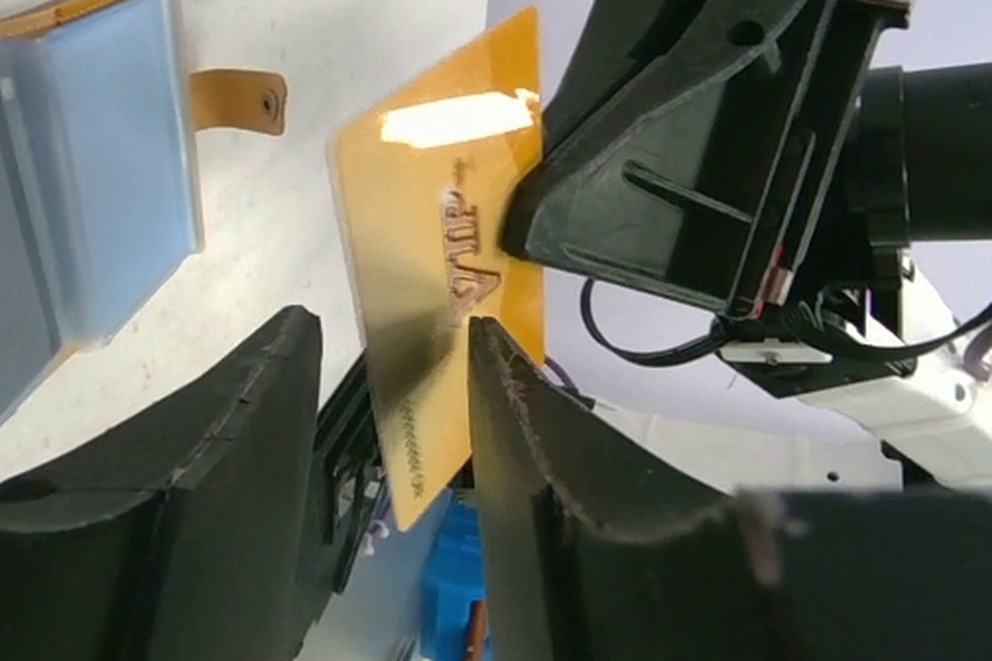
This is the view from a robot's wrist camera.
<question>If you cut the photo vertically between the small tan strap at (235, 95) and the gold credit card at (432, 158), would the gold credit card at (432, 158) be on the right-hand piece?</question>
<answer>yes</answer>
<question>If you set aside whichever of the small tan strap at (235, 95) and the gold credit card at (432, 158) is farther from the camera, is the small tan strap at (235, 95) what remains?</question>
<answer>no</answer>
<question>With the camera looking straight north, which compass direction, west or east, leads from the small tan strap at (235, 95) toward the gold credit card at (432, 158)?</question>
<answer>east</answer>
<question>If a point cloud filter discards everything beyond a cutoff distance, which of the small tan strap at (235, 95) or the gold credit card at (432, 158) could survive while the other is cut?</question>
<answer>the gold credit card</answer>
